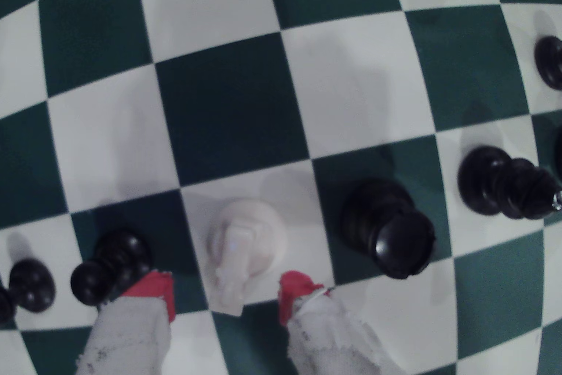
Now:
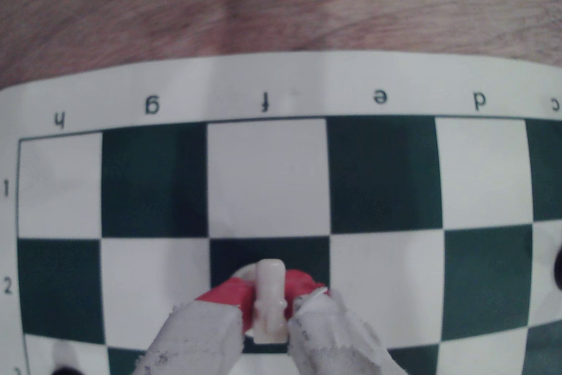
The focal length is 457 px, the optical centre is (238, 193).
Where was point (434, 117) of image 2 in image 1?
out of view
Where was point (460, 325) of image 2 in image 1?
[301, 9]
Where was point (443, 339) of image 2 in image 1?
[283, 25]
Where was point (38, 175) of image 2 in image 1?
out of view
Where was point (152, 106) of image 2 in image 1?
out of view
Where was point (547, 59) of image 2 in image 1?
out of view
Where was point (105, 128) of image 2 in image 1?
out of view
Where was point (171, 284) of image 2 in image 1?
[10, 49]
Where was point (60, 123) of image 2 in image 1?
out of view
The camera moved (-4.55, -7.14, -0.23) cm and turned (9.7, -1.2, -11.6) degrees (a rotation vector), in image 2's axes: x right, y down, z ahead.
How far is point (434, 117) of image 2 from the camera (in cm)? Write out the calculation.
In image 1: out of view, so can't triangulate
Depth by eye ≈ 13.6 cm
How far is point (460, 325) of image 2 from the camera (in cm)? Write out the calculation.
In image 1: (301, 9)
Lens distortion: too large to triangulate
Depth by eye ≈ 12.8 cm
